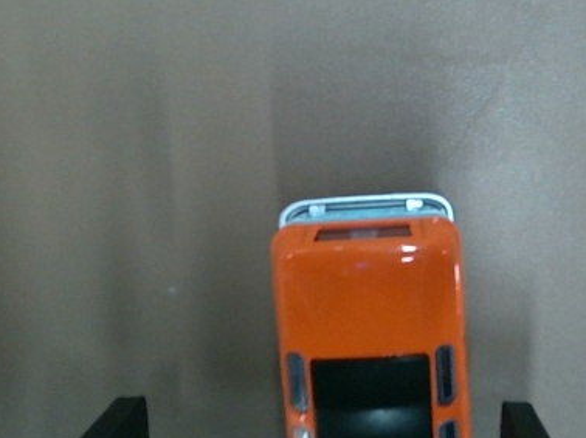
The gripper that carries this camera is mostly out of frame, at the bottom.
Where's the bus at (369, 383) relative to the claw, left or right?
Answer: The bus at (369, 383) is positioned to the gripper's right.
